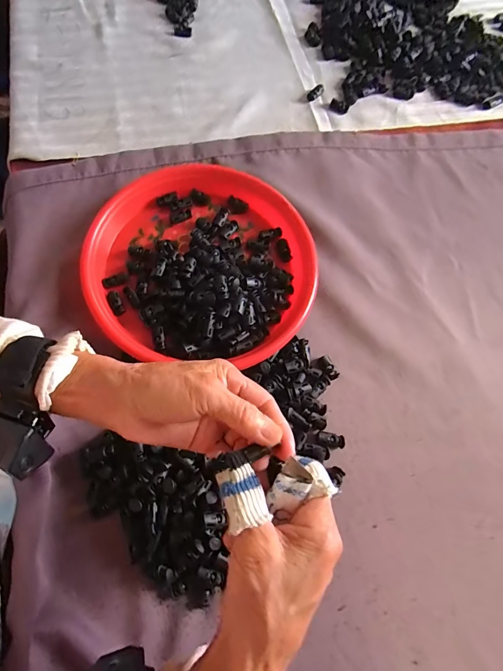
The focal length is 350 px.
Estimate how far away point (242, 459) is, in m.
0.213
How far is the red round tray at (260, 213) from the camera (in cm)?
40.1
